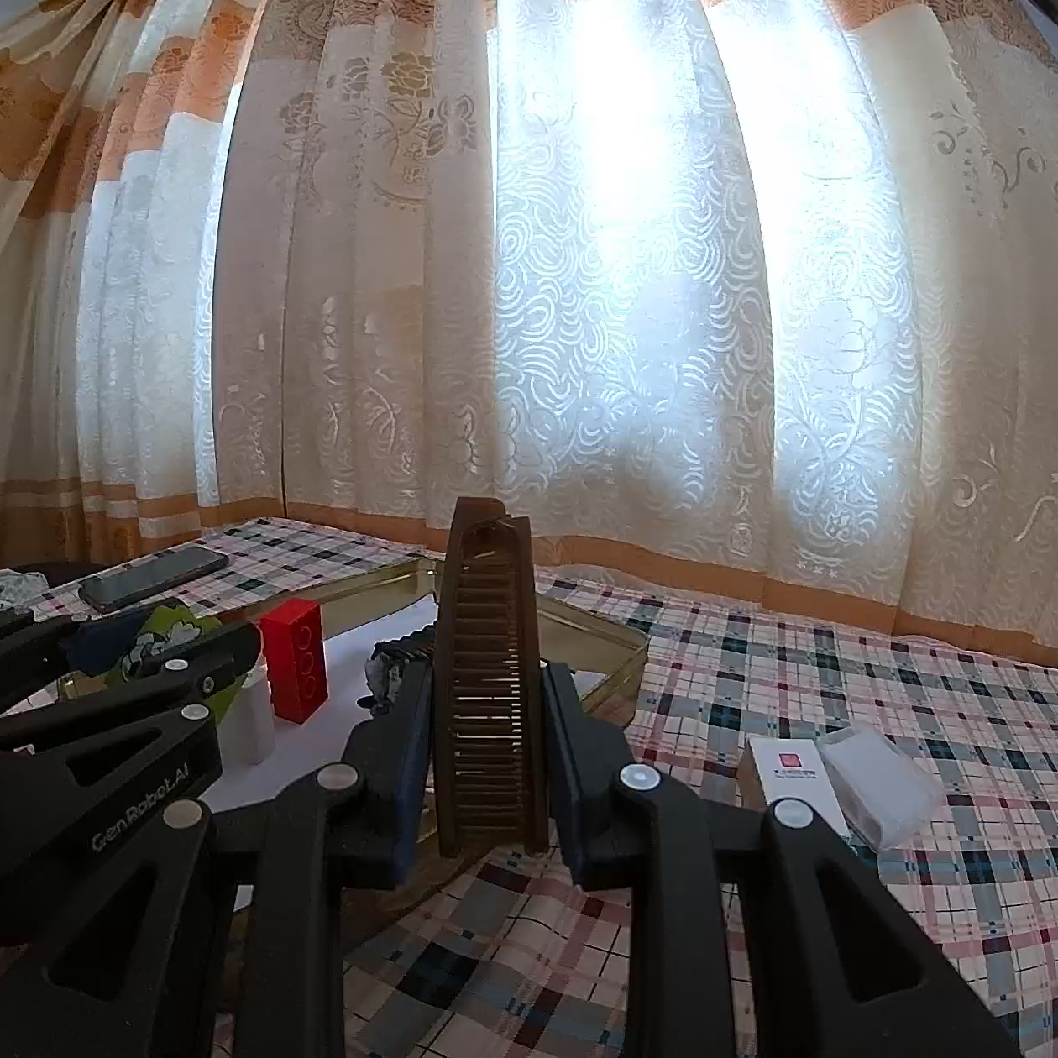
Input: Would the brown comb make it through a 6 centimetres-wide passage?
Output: yes
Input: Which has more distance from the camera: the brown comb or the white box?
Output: the white box
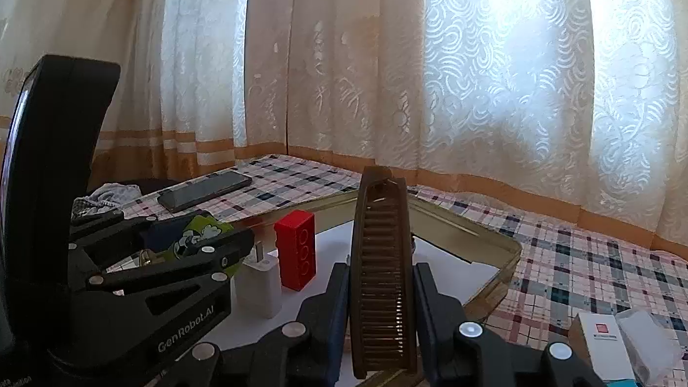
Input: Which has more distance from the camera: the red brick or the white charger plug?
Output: the red brick
